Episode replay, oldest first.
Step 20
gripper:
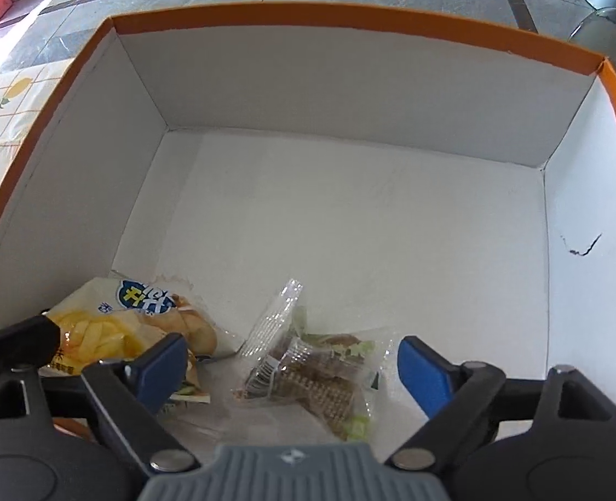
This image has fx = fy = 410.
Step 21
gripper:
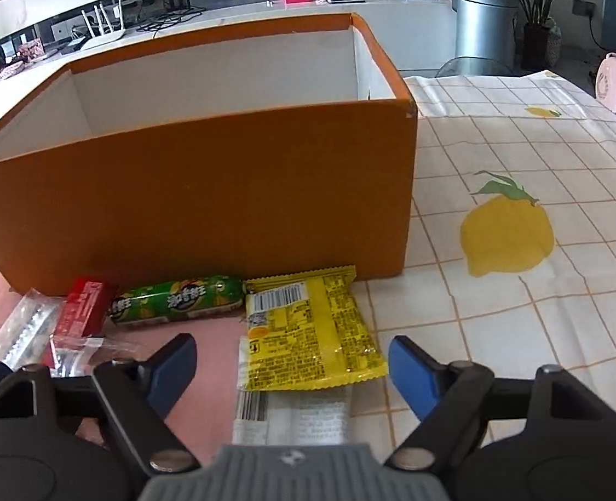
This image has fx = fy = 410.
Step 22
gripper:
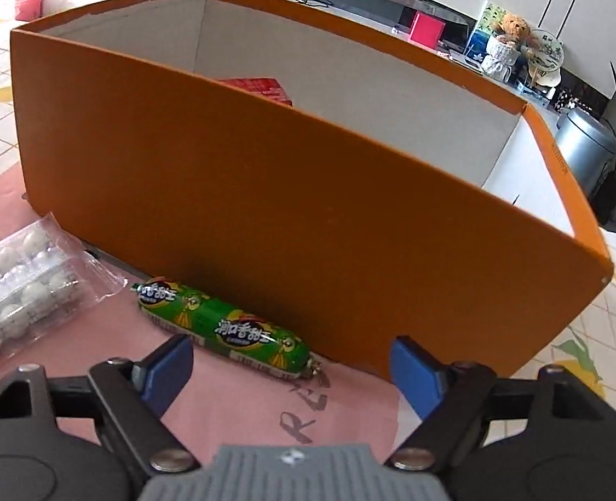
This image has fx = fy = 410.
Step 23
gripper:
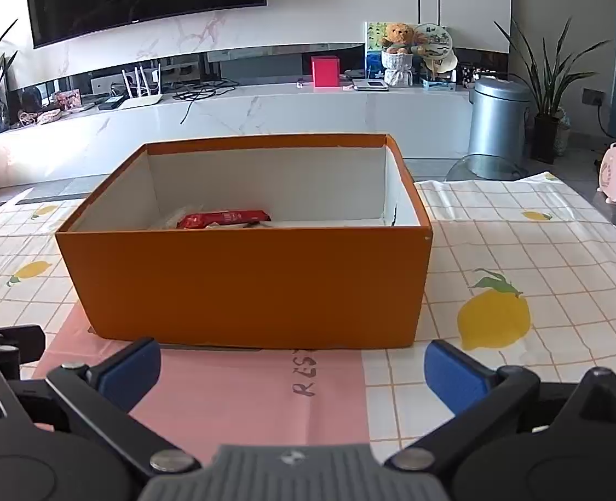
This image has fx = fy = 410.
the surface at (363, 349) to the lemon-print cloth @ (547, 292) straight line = 22 centimetres.
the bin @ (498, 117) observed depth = 145 centimetres.
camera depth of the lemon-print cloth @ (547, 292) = 38 centimetres.
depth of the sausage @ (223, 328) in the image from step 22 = 18 centimetres.
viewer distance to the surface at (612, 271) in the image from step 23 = 40 centimetres.
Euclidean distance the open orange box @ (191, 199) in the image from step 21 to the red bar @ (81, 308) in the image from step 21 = 10 centimetres.
